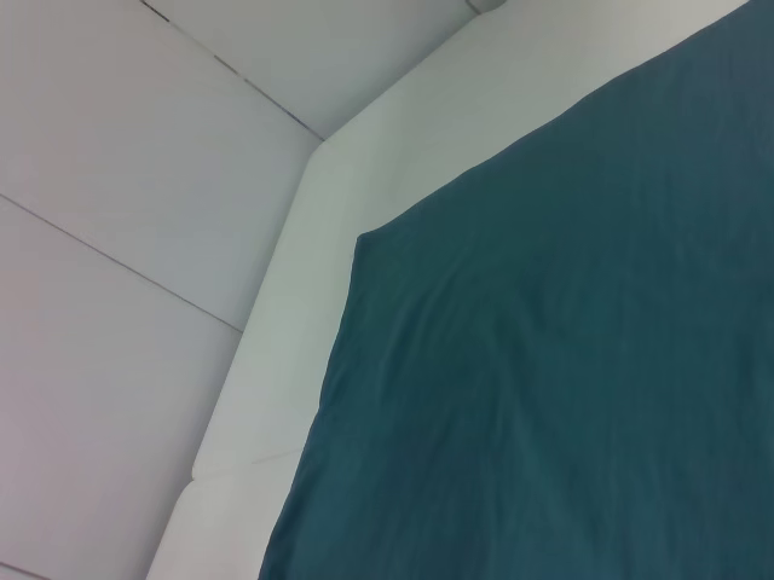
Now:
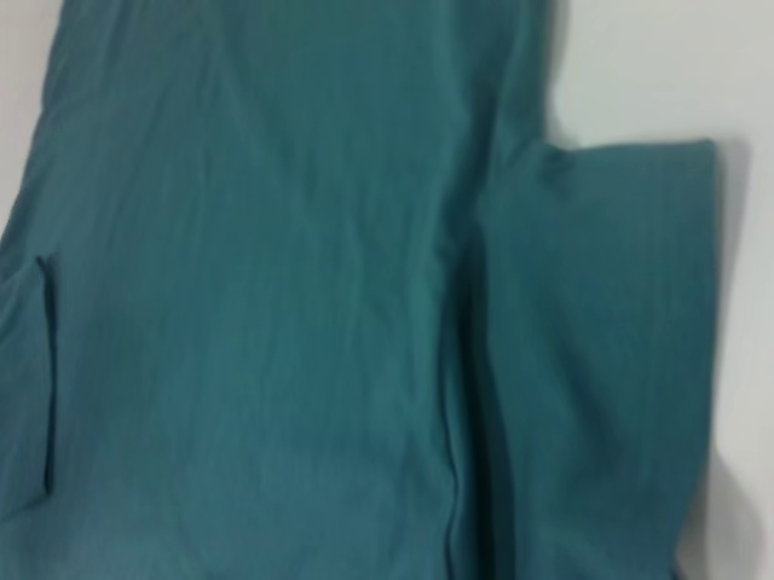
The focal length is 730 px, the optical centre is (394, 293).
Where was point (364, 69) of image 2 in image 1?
[693, 450]
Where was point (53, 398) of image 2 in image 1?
out of view
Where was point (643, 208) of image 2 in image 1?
out of view
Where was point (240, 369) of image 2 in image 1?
out of view
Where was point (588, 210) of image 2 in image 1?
out of view
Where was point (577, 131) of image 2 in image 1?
out of view
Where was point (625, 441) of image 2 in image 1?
out of view
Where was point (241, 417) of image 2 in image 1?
out of view
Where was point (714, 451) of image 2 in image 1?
out of view
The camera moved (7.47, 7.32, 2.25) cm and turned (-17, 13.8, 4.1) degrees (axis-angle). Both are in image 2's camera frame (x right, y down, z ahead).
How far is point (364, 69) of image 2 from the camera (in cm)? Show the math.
In image 1: (693, 450)
Lens distortion: small
With the camera's turn undone = (693, 450) rotated by (17, -13.8, -4.1) degrees = (501, 213)
Parallax in y = 213 − 69 = 144 px
Pixels from centre = 213 − 293 = -80 px
Depth = (focal length × move down − pixels from centre × move ahead) / parallax = (730 × 7.32 − (-80) × 2.25) / 144 = (5343.6 − (-180)) / 144 = 5523.6 / 144 = 38.4 cm
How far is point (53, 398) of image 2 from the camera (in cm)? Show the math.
In image 1: out of view, so can't triangulate
Estimated depth ≈ 50.8 cm
